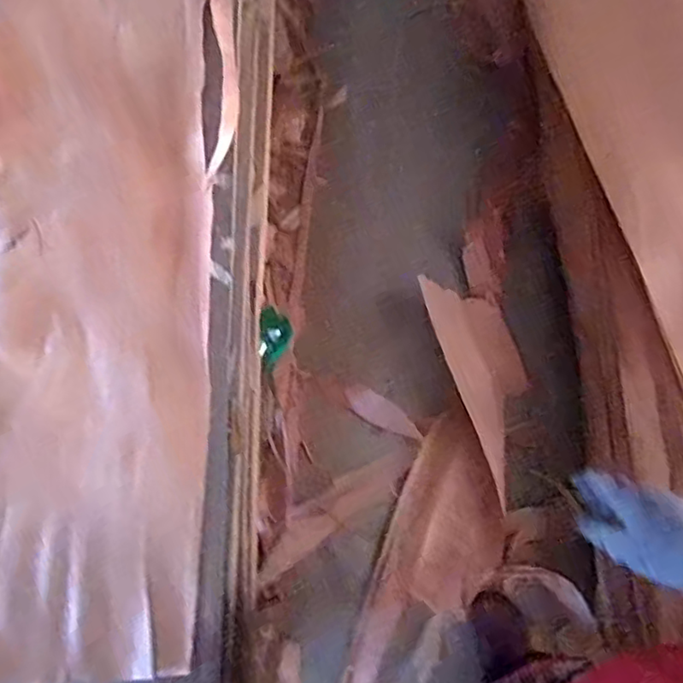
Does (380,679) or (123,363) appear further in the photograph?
(380,679)

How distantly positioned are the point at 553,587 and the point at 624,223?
68.4cm

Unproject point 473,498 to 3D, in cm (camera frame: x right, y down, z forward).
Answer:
(26.6, 31.2, 125.2)

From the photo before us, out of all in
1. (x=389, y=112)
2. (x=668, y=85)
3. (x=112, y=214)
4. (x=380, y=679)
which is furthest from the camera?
(x=389, y=112)

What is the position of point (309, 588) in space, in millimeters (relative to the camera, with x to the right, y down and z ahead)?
(-61, 484, 1261)

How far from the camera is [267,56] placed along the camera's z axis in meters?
1.057

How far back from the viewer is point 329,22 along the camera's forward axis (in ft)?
5.890

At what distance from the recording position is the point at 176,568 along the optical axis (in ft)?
1.827

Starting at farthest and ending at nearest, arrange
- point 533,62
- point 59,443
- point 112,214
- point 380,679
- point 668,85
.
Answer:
point 533,62 → point 380,679 → point 668,85 → point 112,214 → point 59,443

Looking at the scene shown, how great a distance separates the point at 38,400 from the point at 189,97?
376 millimetres

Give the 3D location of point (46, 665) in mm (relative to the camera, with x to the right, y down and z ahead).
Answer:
(-235, 259, 530)

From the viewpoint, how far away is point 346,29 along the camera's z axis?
180.3cm

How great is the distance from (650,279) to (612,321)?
0.105 m

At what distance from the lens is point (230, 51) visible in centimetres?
74.9

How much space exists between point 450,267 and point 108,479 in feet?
3.366

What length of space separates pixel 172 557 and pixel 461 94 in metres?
1.332

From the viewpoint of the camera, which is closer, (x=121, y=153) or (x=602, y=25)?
(x=121, y=153)

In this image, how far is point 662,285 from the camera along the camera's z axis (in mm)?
1038

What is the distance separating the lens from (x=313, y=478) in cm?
132.1

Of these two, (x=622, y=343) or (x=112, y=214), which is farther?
(x=622, y=343)

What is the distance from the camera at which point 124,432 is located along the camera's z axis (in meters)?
0.594

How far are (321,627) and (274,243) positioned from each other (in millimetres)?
840

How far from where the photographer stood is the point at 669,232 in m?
1.064
